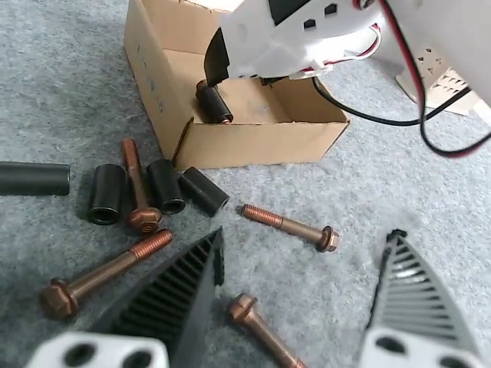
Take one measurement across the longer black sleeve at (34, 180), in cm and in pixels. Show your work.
True size ≈ 1.8 cm
Opposite edges: (34, 195), (35, 163)
Size in the image = sqrt((35 - 34)^2 + (195 - 163)^2) = 32 px
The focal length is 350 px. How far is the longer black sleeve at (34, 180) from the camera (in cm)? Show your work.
Distance from the camera = focal length * true size / size in the image = 350 * 1.8 / 32 = 19.7 cm
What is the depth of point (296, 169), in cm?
31.0
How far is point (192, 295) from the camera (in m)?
0.095
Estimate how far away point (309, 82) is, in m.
0.327
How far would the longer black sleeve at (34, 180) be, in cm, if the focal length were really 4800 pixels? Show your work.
Distance from the camera = focal length * true size / size in the image = 4800 * 1.8 / 32 = 270.0 cm
